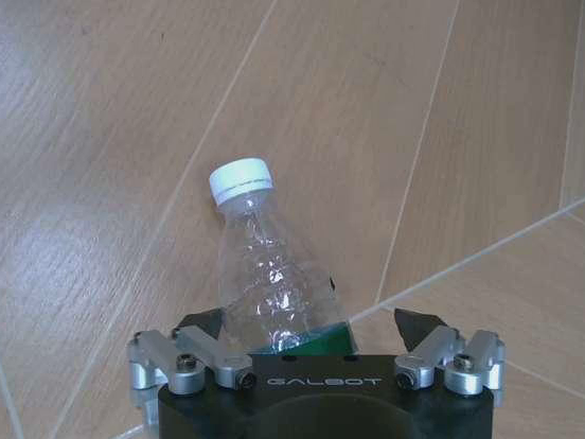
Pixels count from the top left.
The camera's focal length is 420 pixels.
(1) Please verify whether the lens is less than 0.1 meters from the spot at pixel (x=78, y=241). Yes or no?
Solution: No
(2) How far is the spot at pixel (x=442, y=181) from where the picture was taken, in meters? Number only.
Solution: 0.314
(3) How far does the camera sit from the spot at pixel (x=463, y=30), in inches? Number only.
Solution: 14.2
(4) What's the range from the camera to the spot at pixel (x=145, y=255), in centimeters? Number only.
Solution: 23.8
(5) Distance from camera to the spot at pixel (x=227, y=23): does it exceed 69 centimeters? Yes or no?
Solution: No
